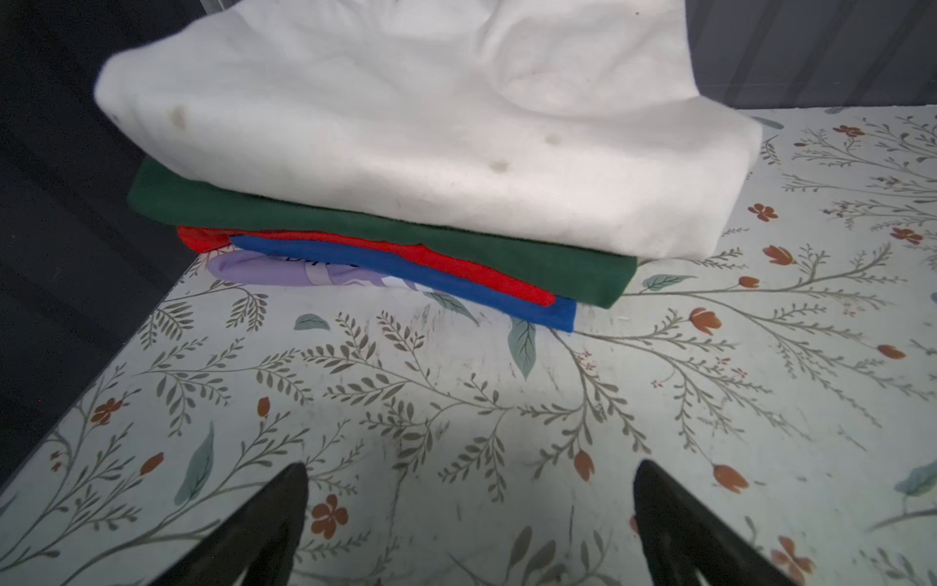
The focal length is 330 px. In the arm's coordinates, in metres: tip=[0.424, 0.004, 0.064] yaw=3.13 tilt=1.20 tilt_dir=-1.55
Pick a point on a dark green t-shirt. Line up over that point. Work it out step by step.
Dark green t-shirt: pixel (355, 223)
Where the gripper would land: (476, 519)
Gap right in the picture ≈ -0.054 m
Gap up in the picture ≈ 0.106 m
Picture right, in the arm's axes = (cos(yaw), sin(yaw)) = (cos(3.13), sin(3.13)) = (-1.000, 0.012)
Picture up, in the arm's axes = (-sin(yaw), cos(yaw)) = (-0.012, -1.000)
Move = gap right × picture right + gap up × picture up = -0.054 × (-1.000, 0.012) + 0.106 × (-0.012, -1.000) = (0.053, -0.107) m
Target = tip + move = (0.424, 0.004) + (0.053, -0.107) = (0.477, -0.103) m
Distance to move = √(0.053² + (-0.107)²) = 0.119 m
Lined up before moving (within 0.02 m)? 0.119 ≥ 0.02, so no
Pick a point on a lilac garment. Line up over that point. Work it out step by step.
Lilac garment: pixel (264, 267)
Where the gripper would land: (476, 519)
Gap right in the picture ≈ -0.126 m
Gap up in the picture ≈ 0.123 m
Picture right, in the arm's axes = (cos(yaw), sin(yaw)) = (cos(3.13), sin(3.13)) = (-1.000, 0.012)
Picture up, in the arm's axes = (-sin(yaw), cos(yaw)) = (-0.012, -1.000)
Move = gap right × picture right + gap up × picture up = -0.126 × (-1.000, 0.012) + 0.123 × (-0.012, -1.000) = (0.125, -0.125) m
Target = tip + move = (0.424, 0.004) + (0.125, -0.125) = (0.549, -0.121) m
Distance to move = √(0.125² + (-0.125)²) = 0.177 m
Lined up before moving (within 0.02 m)? 0.177 ≥ 0.02, so no
